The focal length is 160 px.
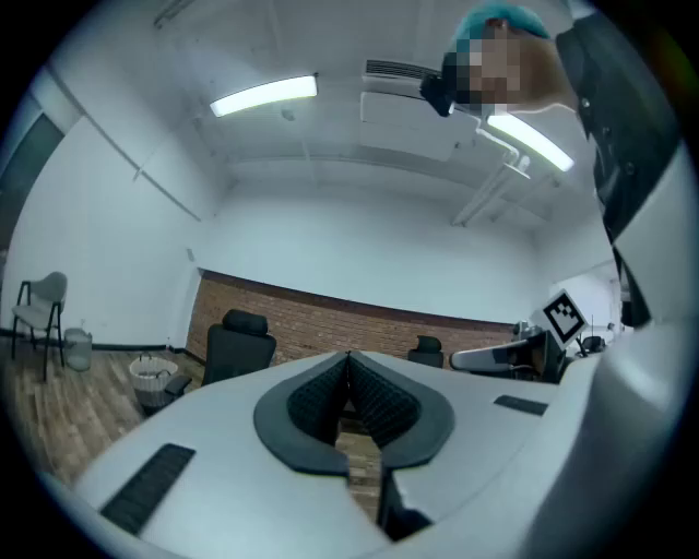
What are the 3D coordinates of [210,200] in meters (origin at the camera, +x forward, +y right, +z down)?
(2.005, -2.163, -1.215)

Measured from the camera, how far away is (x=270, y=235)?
204.8 cm

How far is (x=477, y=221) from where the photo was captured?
2.07 m

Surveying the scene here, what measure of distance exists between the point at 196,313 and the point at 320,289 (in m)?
2.00

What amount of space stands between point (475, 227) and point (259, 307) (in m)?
3.23

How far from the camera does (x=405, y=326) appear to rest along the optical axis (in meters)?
1.85

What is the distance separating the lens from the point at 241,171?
213.3cm

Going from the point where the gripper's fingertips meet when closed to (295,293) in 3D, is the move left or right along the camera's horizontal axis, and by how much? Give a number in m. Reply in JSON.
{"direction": "left", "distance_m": 0.657}

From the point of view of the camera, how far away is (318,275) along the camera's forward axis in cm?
189.7

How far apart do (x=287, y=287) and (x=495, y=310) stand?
2686 millimetres

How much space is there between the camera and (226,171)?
208.9 centimetres

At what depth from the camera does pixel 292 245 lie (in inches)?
78.80

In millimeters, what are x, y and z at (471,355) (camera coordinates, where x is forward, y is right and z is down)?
(169, 156, 99)

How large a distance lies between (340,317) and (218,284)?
5.977 feet

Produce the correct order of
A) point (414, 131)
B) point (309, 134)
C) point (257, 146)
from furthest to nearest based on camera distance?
point (257, 146) > point (309, 134) > point (414, 131)

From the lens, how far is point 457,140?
0.98 metres

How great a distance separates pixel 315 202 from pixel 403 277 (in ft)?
5.11

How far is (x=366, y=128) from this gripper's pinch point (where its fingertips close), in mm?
1641

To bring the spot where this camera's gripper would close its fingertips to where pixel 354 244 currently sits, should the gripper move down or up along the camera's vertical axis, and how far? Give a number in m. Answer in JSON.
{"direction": "up", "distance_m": 0.463}

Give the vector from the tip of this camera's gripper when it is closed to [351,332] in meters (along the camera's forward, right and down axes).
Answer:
(1.737, 0.030, 0.585)

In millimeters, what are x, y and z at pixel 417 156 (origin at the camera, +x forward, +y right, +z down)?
(1619, 832, -1441)

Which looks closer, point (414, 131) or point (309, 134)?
point (414, 131)

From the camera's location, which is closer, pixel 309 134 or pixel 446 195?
pixel 309 134

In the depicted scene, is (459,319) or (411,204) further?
(411,204)

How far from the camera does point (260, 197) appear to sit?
2.23 metres

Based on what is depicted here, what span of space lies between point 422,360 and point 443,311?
67.6 cm

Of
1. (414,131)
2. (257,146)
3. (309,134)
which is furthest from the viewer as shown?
(257,146)
